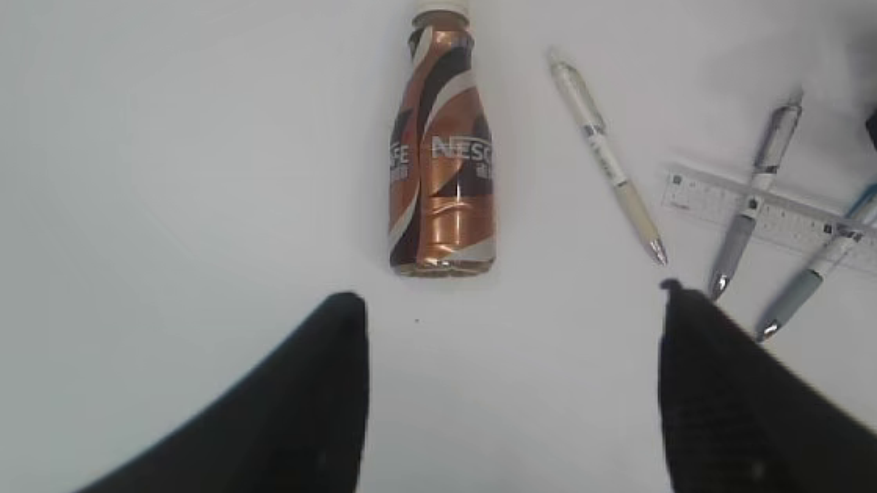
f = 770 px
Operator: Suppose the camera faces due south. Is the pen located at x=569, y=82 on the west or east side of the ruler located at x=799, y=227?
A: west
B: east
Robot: B
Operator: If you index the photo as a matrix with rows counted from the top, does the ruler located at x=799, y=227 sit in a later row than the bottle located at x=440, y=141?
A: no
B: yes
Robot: B
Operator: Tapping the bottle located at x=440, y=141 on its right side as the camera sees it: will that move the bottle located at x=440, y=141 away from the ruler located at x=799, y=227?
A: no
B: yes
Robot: B
